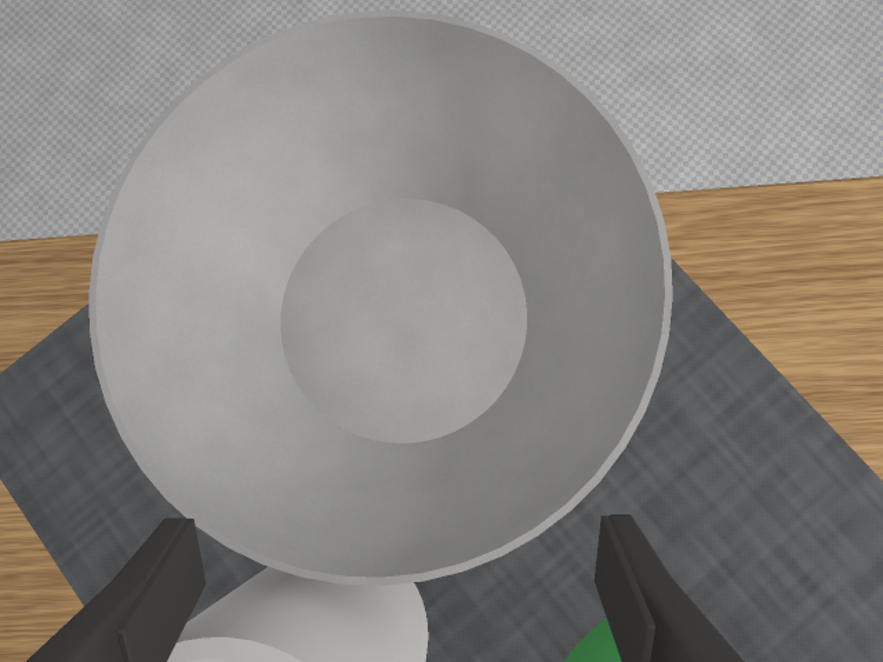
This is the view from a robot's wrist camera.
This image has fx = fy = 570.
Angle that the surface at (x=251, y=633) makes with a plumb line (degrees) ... 1
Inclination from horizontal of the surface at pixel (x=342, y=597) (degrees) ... 89
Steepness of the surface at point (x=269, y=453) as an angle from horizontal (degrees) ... 61
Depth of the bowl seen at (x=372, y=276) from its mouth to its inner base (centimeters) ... 7
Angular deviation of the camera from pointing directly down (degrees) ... 9
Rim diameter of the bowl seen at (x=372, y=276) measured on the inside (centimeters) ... 17
